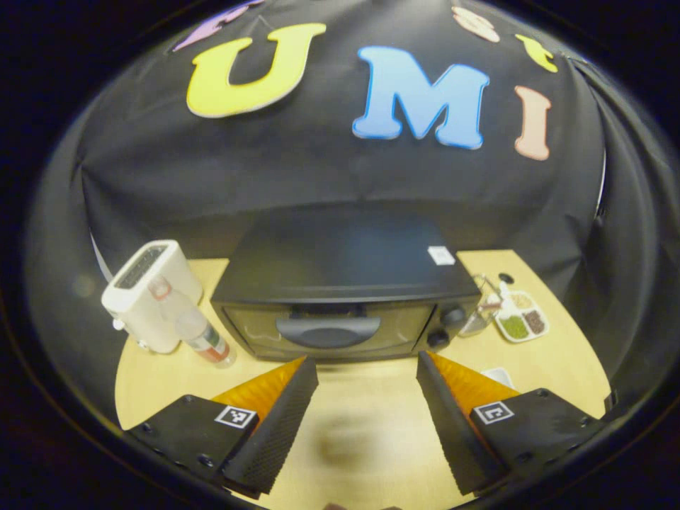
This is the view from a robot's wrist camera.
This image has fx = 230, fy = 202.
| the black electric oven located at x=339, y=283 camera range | 23.3 centimetres |
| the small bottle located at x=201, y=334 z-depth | 25.9 centimetres |
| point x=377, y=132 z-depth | 47.9 centimetres |
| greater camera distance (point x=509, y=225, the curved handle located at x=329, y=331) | point x=509, y=225 |
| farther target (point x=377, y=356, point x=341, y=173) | point x=341, y=173 |
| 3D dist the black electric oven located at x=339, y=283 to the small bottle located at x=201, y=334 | 21.9 centimetres |
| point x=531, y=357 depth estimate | 27.5 centimetres |
